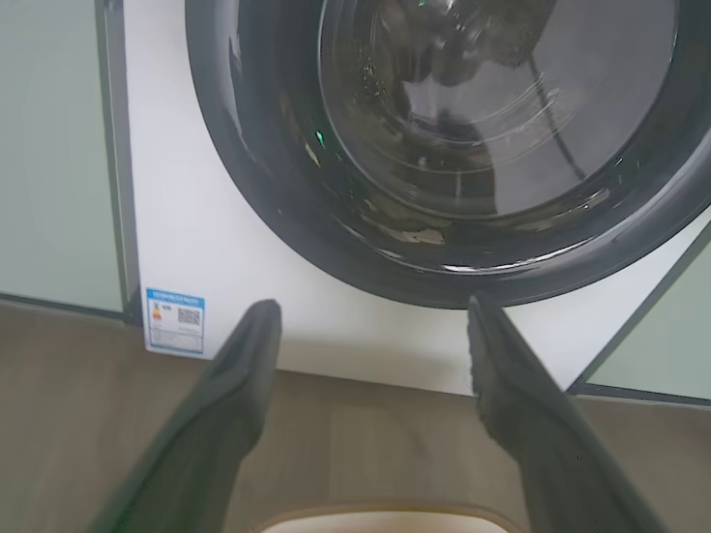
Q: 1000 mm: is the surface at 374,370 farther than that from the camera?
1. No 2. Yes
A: 1.
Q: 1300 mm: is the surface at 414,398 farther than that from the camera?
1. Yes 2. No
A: 2.
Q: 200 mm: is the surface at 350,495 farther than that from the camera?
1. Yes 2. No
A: 1.
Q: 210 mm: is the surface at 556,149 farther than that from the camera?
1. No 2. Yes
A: 2.
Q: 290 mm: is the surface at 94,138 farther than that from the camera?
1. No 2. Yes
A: 2.
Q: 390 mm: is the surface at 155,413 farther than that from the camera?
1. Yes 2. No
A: 1.
